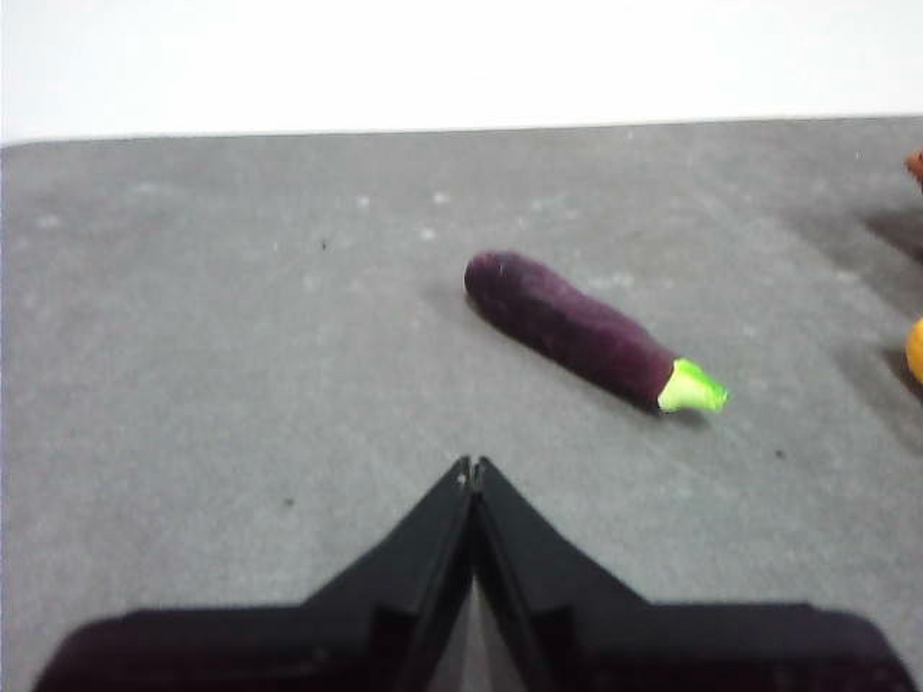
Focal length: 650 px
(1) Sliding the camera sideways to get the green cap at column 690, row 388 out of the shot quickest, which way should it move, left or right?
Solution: left
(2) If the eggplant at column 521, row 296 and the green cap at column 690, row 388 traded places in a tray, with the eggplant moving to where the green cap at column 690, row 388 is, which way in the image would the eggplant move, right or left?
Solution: right
